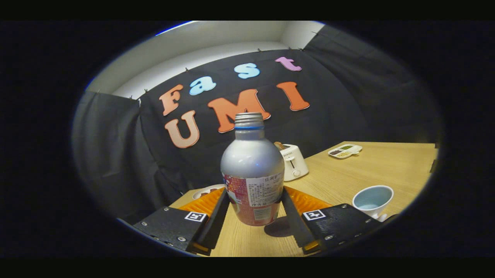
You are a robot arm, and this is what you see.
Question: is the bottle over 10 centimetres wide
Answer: nope

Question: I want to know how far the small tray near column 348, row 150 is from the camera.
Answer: 46.9 centimetres

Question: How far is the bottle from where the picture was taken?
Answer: 10.3 centimetres

